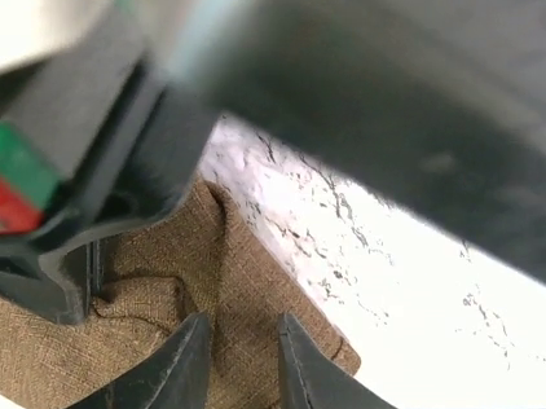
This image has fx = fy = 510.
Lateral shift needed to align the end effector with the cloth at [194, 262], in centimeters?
Roughly 1.5 cm to the left for the cloth at [194, 262].
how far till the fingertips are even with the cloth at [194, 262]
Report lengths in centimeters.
About 2.0 cm, forward only.
